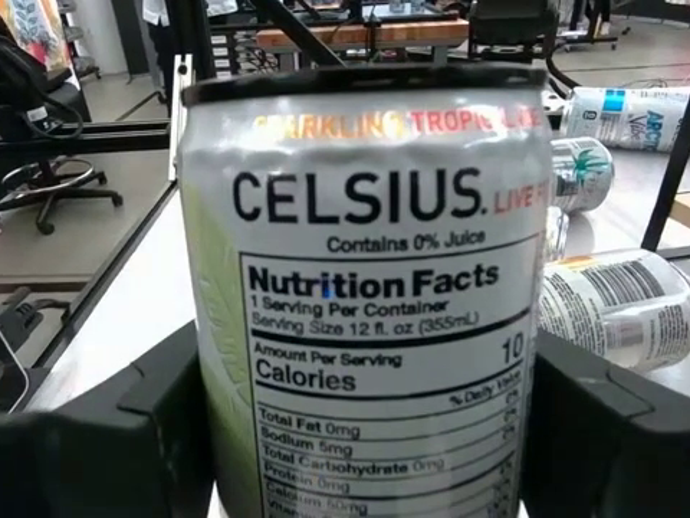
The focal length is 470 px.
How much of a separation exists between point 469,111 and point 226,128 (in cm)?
3.0

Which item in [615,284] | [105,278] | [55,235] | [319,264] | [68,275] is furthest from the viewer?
[55,235]

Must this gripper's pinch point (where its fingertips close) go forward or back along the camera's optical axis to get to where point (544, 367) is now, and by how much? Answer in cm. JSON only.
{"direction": "back", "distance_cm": 2.9}

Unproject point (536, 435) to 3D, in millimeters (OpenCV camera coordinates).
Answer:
(33, 31, 83)

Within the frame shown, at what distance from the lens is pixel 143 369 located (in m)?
0.072

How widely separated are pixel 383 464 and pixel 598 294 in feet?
0.542

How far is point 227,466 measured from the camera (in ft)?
0.240

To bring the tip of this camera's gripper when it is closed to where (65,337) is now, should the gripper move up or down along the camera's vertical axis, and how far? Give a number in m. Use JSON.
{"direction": "down", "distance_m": 0.028}

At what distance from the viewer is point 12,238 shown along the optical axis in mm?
1978

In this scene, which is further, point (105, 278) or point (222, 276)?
point (105, 278)

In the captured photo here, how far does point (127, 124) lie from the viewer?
0.588 metres

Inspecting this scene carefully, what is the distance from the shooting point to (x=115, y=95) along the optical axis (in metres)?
3.439

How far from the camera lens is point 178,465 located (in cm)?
6.8

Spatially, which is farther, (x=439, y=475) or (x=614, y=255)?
(x=614, y=255)

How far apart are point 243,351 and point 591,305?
171 mm

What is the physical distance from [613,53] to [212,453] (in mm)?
4461

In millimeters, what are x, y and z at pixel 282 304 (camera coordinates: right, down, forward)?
(-8, 6, 60)

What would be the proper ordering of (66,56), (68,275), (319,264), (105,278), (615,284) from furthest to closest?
1. (66,56)
2. (68,275)
3. (105,278)
4. (615,284)
5. (319,264)

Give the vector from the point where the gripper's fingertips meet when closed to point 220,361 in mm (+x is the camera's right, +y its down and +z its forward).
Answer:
(-21, -3, -42)

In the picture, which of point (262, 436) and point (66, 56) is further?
point (66, 56)

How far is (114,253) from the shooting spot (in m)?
0.350

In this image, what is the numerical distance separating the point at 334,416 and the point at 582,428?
0.128 feet

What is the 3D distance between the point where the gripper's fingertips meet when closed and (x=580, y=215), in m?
0.341

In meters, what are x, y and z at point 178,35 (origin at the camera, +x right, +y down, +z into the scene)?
(-0.185, -0.248, 0.503)

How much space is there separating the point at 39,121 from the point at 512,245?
0.666 meters

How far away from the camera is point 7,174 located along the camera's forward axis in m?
2.168

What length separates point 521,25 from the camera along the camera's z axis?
539mm
